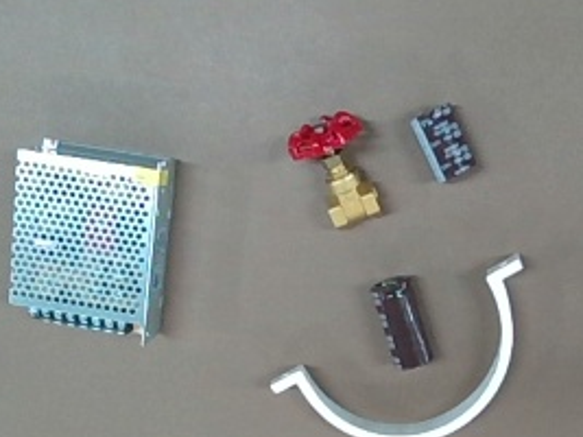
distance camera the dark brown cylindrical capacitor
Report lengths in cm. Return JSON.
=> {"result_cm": 59.1}
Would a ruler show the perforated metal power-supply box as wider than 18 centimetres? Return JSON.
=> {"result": false}
